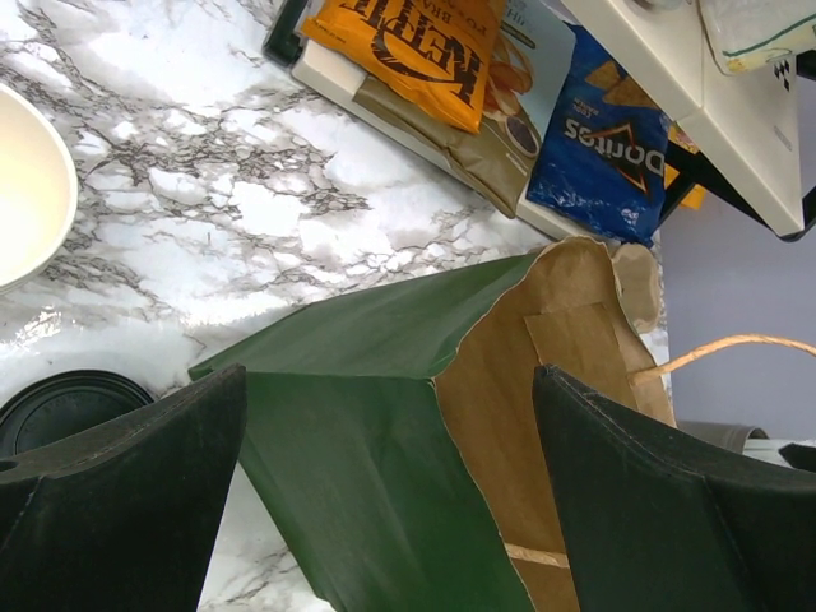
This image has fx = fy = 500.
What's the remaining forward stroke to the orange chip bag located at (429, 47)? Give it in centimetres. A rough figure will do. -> Roughly 36 centimetres ahead of the tips.
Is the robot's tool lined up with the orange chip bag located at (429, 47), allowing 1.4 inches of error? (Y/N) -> N
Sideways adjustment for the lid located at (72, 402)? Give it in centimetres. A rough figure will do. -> From here, 19 centimetres to the left.
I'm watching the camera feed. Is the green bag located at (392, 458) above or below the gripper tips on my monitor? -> The green bag located at (392, 458) appears below the gripper tips in the image.
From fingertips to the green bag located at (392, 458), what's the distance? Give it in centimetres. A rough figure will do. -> The green bag located at (392, 458) is 4 centimetres away.
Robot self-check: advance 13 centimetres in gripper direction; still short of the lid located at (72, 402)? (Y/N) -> N
